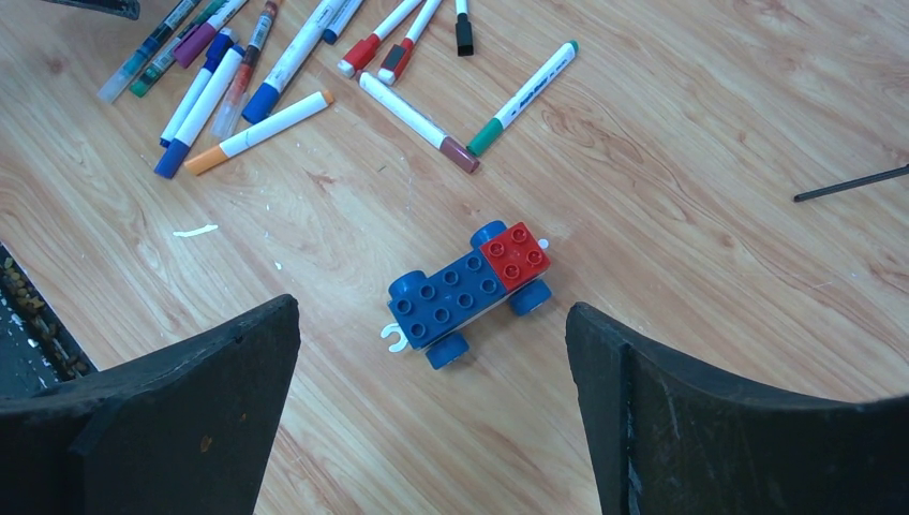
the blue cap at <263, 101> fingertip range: 28.0 cm
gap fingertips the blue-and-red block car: 11.9 cm
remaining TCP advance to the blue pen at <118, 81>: 26.5 cm
